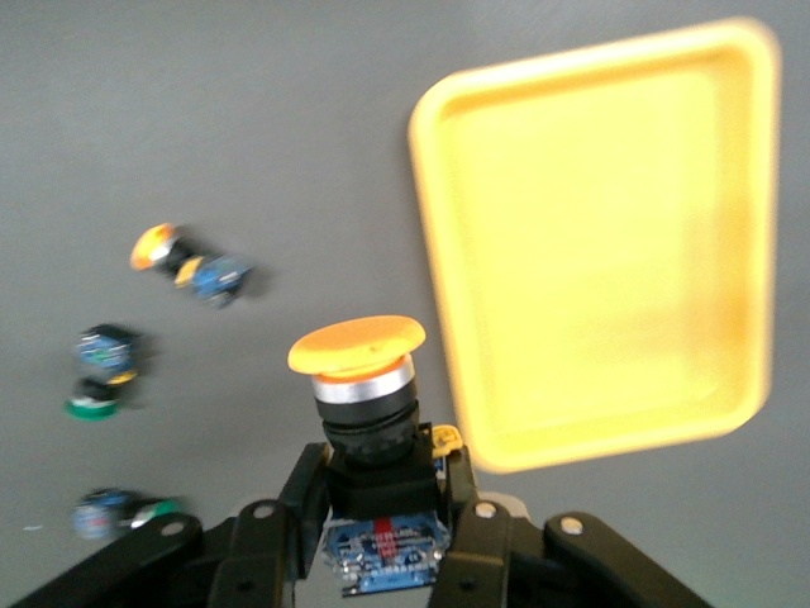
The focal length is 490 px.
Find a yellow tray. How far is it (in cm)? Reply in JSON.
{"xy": [595, 183], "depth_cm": 39.8}
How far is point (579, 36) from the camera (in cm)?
36.8
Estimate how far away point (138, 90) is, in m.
0.375
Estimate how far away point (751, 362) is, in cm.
42.2
